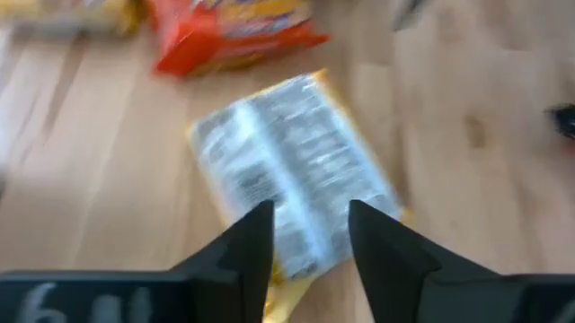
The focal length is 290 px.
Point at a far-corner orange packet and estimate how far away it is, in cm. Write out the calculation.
Position in the image: (218, 34)
Edge pixels: (159, 38), (327, 38)
Apparent span = 327 - 159 = 168 px
Real span ≈ 13.1 cm
Distance = focal length * real span / apparent span = 290 * 13.1 / 168 = 22.6 cm
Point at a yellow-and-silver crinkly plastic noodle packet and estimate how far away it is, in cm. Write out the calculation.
Position in the image: (282, 152)
Edge pixels: (261, 92), (333, 265)
Apparent span = sqrt((333 - 261)^2 + (265 - 92)^2) = 187 px
Real span ≈ 12.4 cm
Distance = focal length * real span / apparent span = 290 * 12.4 / 187 = 19.2 cm
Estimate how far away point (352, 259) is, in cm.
19.7
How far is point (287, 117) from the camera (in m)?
0.198
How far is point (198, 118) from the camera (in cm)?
22.3
